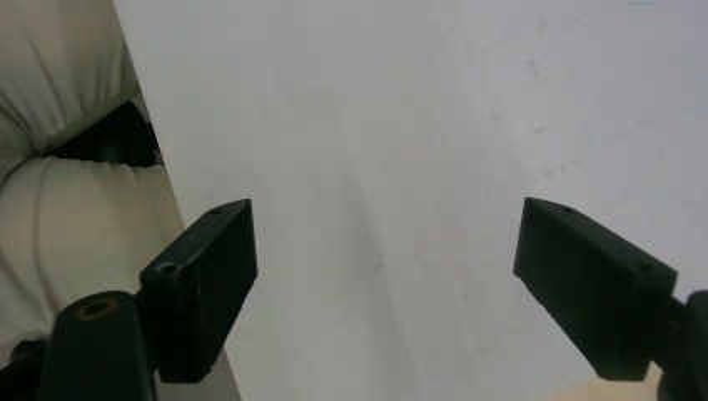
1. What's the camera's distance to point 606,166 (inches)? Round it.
I'd say 9 inches.
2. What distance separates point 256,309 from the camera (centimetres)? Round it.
21 centimetres, roughly.
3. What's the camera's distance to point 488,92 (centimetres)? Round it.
Its depth is about 23 centimetres.
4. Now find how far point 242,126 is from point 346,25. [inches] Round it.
4 inches
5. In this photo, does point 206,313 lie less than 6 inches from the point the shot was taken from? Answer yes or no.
Yes.
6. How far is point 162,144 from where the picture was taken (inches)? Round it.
Roughly 9 inches.
